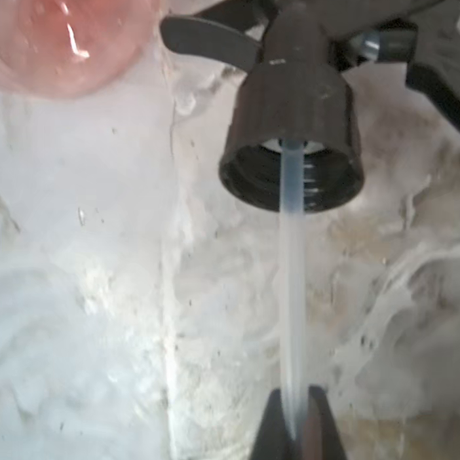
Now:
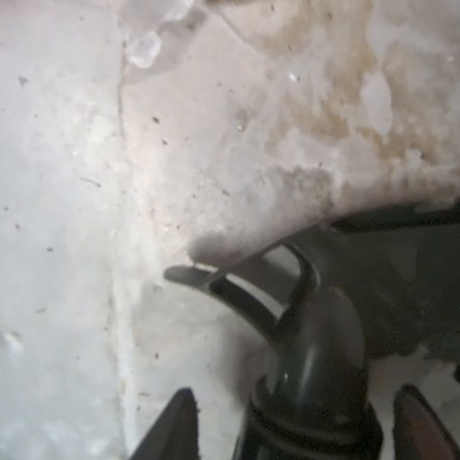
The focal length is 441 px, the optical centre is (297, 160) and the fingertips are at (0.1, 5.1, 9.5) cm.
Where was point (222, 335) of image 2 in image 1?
[235, 281]
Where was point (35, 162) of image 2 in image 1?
[117, 179]
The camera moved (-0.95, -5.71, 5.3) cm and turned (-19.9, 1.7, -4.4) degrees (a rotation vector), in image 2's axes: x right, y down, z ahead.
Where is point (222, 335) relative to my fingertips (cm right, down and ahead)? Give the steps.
In image 1: (235, 281)
Lens distortion: small
Corrected for the turn = (235, 281) rotated by (19.9, -1.7, 4.4) degrees = (221, 120)
Disparity in y = 120 − 335 = -215 px
Pixels from centre = 120 − 160 = -40 px
Depth = (focal length × move down − pixels from centre × move ahead) ÷ disparity = (441 × (-5.71) − (-40) × 5.3) ÷ (-215) = (-2518.11 − (-212)) ÷ (-215) = -2306.11 ÷ (-215) = 10.7 cm
Right of the camera ≈ -1.8 cm
Down from the camera ≈ 4.0 cm
Offset = (right, down, depth) − fingertips = (-1.8, 4.0, 10.7) − (0.1, 5.1, 9.5) = (-1.9, -1.1, 1.2) cm
If I closed now, would that point be between the fingertips? no
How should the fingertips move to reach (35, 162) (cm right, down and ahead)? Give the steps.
In image 1: (117, 179)
Lens distortion: small
Corrected for the turn = (117, 179) rotated by (19.9, -1.7, 4.4) degrees = (97, 5)
Disparity in y = 5 − 162 = -157 px
Pixels from centre = 5 − 160 = -155 px
Depth = (focal length × move down − pixels from centre × move ahead) ÷ disparity = (441 × (-5.71) − (-155) × 5.3) ÷ (-157) = (-2518.11 − (-821.5)) ÷ (-157) = -1696.61 ÷ (-157) = 10.8 cm
Right of the camera = (x − centre x) × depth ÷ focal length = (35 − 297) × 10.8 ÷ 441 = -6.4 cm
Down from the camera = (y − centre y) × depth ÷ focal length = (162 − 160) × 10.8 ÷ 441 = 0.0 cm
Offset = (right, down, depth) − fingertips = (-6.4, 0.0, 10.8) − (0.1, 5.1, 9.5) = (-6.5, -5.1, 1.3) cm
If I closed now, would that point be between the fingertips? no
